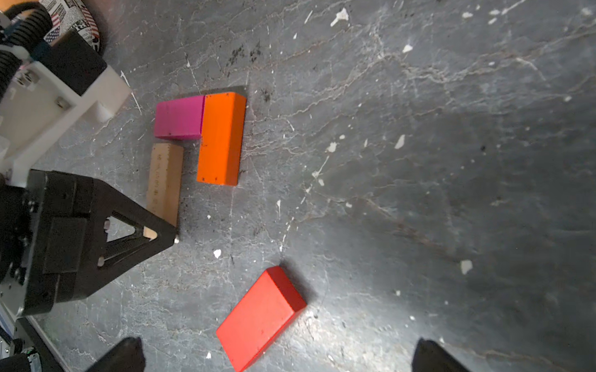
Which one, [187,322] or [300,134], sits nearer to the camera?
[300,134]

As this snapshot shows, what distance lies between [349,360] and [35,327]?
0.484 metres

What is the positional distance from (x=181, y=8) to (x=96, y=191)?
0.178m

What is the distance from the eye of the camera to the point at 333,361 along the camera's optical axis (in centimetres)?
15.6

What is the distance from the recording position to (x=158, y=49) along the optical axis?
10.42 inches

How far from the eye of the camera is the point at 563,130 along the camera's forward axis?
4.59 inches

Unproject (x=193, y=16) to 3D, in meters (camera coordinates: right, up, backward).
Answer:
(-0.091, 0.137, -0.240)

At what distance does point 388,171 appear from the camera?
0.487ft

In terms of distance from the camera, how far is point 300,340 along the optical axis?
167 millimetres

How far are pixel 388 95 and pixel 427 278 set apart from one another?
3.47 inches

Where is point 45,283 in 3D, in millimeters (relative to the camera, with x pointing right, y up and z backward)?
(-125, -45, -130)

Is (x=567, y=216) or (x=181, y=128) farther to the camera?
(x=181, y=128)

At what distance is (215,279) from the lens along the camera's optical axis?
0.673ft

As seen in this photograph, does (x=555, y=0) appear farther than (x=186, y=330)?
No

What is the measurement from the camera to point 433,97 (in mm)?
141

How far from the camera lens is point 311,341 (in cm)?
16.3

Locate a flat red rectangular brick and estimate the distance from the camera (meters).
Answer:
(261, 317), 0.164 meters

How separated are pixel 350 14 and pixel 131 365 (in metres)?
0.186
